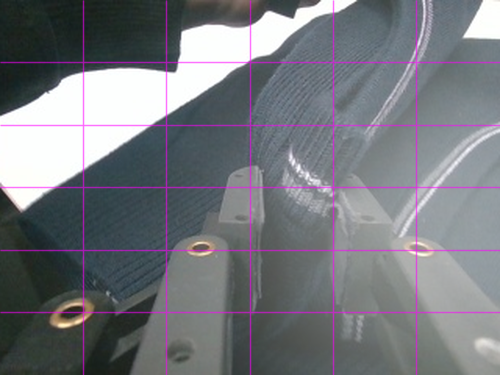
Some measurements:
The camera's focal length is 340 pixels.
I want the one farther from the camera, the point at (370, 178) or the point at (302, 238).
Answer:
The point at (370, 178)
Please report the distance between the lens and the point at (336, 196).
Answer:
96 mm
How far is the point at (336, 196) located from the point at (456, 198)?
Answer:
83 mm
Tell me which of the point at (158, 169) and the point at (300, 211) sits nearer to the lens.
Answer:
The point at (300, 211)
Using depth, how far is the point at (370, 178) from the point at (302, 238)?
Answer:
70 mm
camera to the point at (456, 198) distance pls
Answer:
146 mm
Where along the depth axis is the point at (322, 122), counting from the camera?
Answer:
102 mm
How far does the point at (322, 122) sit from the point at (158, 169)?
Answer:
113 mm
